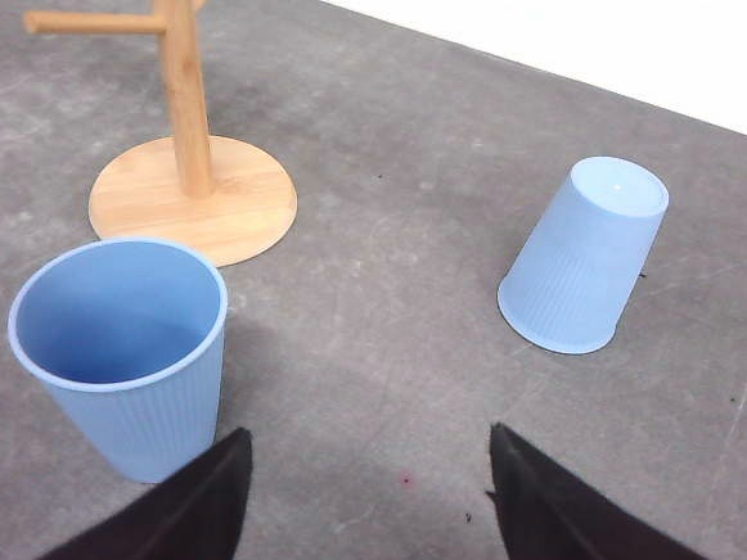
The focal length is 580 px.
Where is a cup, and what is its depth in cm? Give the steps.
Position in the image: (116, 324)
Opposite edges: (63, 254), (215, 425)
Span in the image = sqrt((215 - 63)^2 + (425 - 254)^2) = 229 px
Real span: about 10.9 cm
Distance from the camera = focal length * real span / span in the image = 580 * 10.9 / 229 = 27.6 cm
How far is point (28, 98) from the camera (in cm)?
51.8
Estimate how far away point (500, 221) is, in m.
0.474
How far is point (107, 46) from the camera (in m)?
0.593
